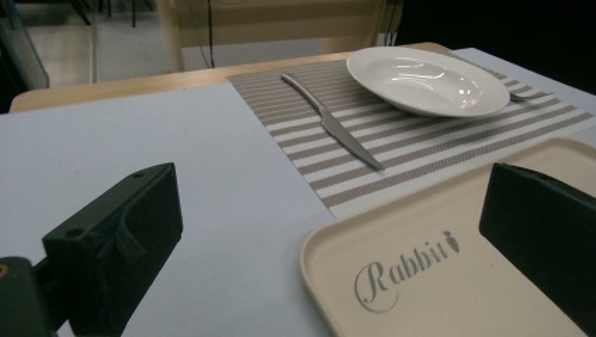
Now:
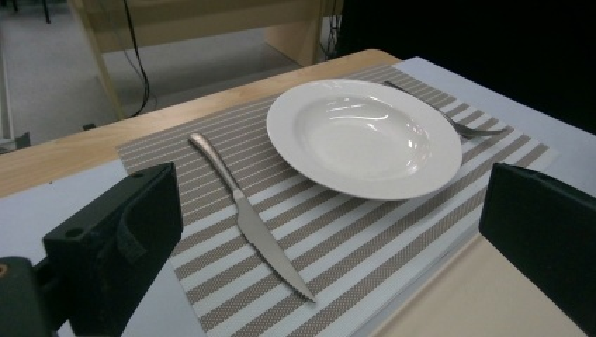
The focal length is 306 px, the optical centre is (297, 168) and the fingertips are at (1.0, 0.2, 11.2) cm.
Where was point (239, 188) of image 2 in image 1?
[323, 105]
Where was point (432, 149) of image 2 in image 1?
[480, 93]
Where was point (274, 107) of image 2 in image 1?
[352, 56]
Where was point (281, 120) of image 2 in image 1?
[358, 63]
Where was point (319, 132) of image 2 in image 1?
[385, 83]
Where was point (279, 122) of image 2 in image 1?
[356, 65]
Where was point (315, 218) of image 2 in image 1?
[384, 130]
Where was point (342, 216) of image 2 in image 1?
[405, 132]
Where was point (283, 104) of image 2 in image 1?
[358, 56]
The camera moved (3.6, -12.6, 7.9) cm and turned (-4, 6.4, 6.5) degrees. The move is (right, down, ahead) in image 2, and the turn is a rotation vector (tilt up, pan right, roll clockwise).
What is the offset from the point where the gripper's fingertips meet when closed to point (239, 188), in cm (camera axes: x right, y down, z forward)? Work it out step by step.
Match in image 1: (323, 105)
Lens distortion: small
Corrected for the turn = (323, 105) rotated by (4, -6.4, -6.5) degrees = (280, 82)
Disparity in y = 82 - 188 = -106 px
Pixels from centre = 82 - 168 = -86 px
Depth = (focal length · move down - pixels from centre · move ahead) / disparity = (306 · (-12.6) - (-86) · 7.9) / (-106) = (-3855.6 - (-679.4)) / (-106) = -3176.2 / (-106) = 30.0 cm
Right of the camera = (x - centre x) · depth / focal length = (239 - 297) · 30.0 / 306 = -5.7 cm
Down from the camera = (y - centre y) · depth / focal length = (188 - 168) · 30.0 / 306 = 2.0 cm
From the fingertips = (right, down, depth) - fingertips = (-5.7, 2.0, 30.0) - (1.0, 0.2, 11.2) = (-6.7, 1.8, 18.8) cm
Between the fingers? no
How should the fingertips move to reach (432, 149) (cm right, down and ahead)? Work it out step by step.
Match in image 1: (480, 93)
Lens distortion: small
Corrected for the turn = (480, 93) rotated by (4, -6.4, -6.5) degrees = (429, 57)
Disparity in y = 57 - 149 = -92 px
Pixels from centre = 57 - 168 = -111 px
Depth = (focal length · move down - pixels from centre · move ahead) / disparity = (306 · (-12.6) - (-111) · 7.9) / (-92) = (-3855.6 - (-876.9)) / (-92) = -2978.7 / (-92) = 32.4 cm
Right of the camera = (x - centre x) · depth / focal length = (432 - 297) · 32.4 / 306 = 14.3 cm
Down from the camera = (y - centre y) · depth / focal length = (149 - 168) · 32.4 / 306 = -2.0 cm
From the fingertips = (right, down, depth) - fingertips = (14.3, -2.0, 32.4) - (1.0, 0.2, 11.2) = (13.3, -2.2, 21.2) cm
Between the fingers? no
